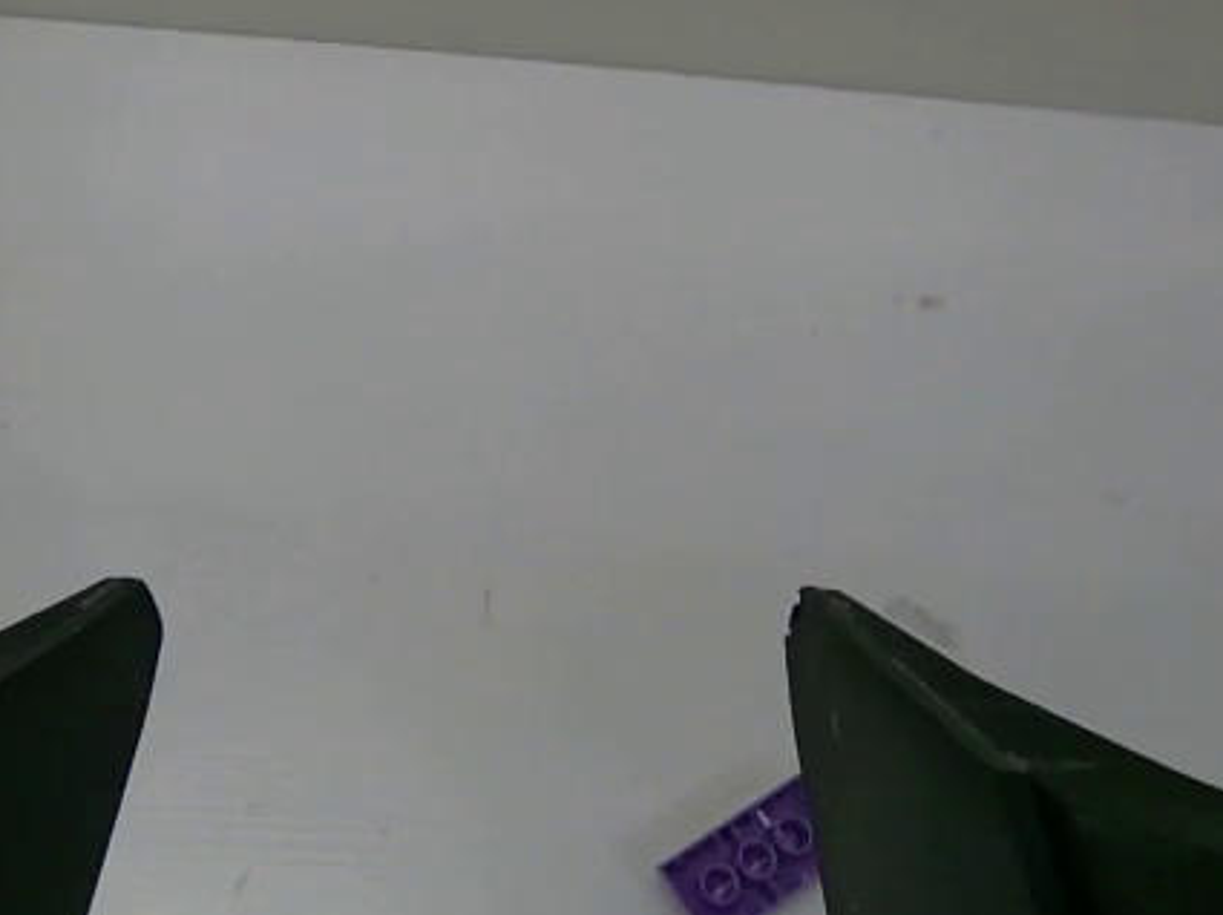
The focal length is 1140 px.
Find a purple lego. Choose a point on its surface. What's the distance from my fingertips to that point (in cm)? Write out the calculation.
Where the fingertips would meet: pixel (454, 612), depth ≈ 14.9 cm
Purple lego: pixel (752, 861), depth ≈ 37.5 cm
Ahead = object depth − fingertip depth = 37.5 − 14.9 = 22.6 cm
Right of the fingertips ≈ 9.0 cm
Down from the fingertips ≈ 10.9 cm
Straight-line distance = √(ahead² + right² + down²) = √(22.6² + 9.0² + 10.9²) = 26.7 cm
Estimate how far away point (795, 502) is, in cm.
46.8
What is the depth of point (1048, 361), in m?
0.52
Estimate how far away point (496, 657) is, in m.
0.42
